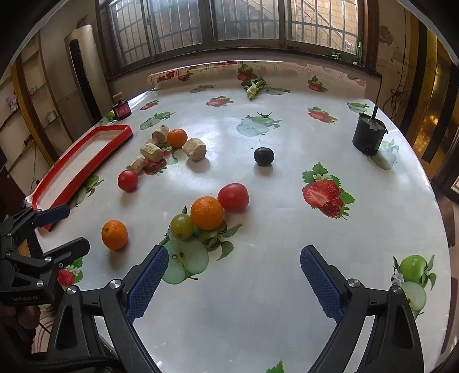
Input: In a top-to-bottom list of what's in the photo, would the red tomato at (233, 196) be placed after the black cup?
Output: Yes.
Input: Suppose the red tomato at (233, 196) is centered in the frame; which way should the camera turn to center the black cup instead, left or right?
Output: Right.
Input: Using column numbers that increase to the right, is the column of the black cup the smaller number compared with the red tomato at (233, 196)?
Output: No.
